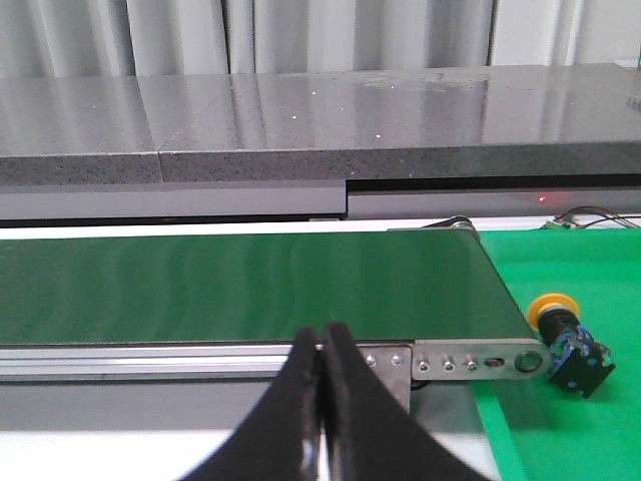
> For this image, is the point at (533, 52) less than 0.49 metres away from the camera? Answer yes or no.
No
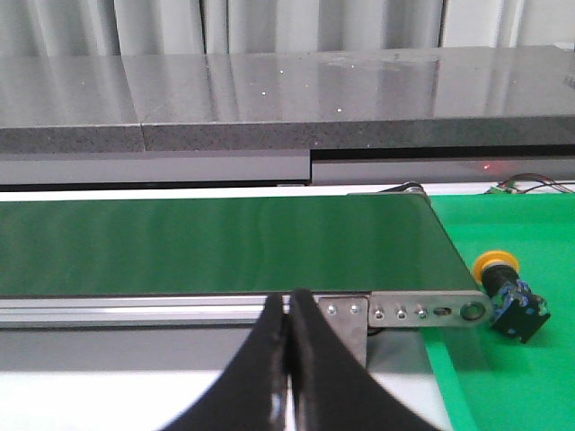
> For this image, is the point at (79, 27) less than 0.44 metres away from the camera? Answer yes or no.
No
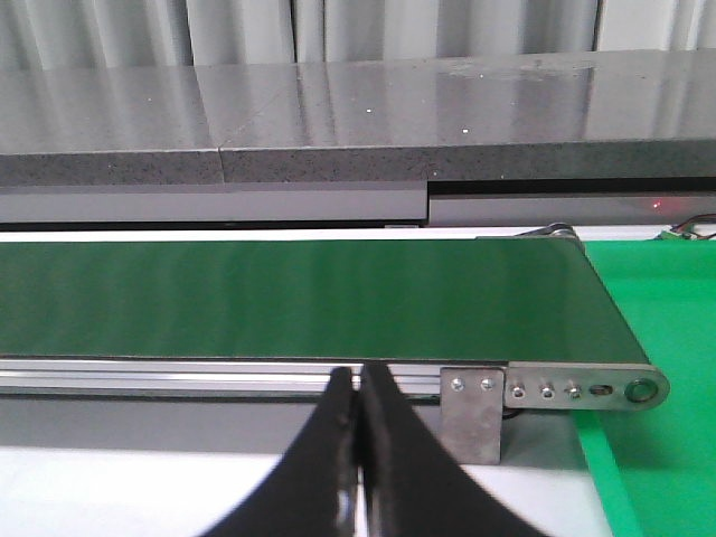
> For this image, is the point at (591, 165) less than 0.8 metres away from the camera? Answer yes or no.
Yes
